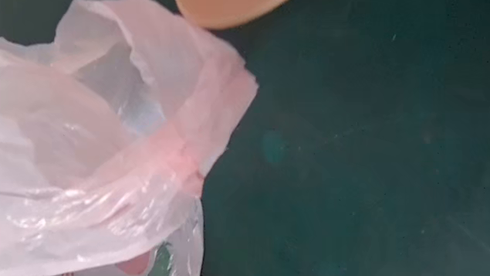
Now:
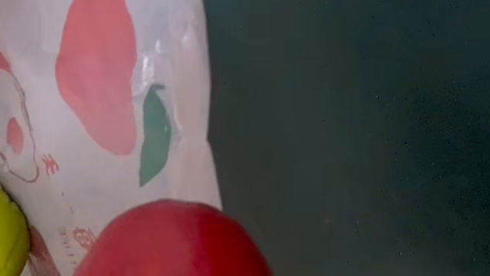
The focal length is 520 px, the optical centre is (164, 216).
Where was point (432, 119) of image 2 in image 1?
out of view
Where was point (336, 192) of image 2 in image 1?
out of view
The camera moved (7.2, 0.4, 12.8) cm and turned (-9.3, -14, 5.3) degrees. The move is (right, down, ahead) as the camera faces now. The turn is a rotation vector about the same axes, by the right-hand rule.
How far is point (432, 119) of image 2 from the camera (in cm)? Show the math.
In image 1: out of view, so can't triangulate
Depth by eye ≈ 9.4 cm
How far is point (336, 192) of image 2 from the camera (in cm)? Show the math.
In image 1: out of view, so can't triangulate
Depth by eye ≈ 11.7 cm
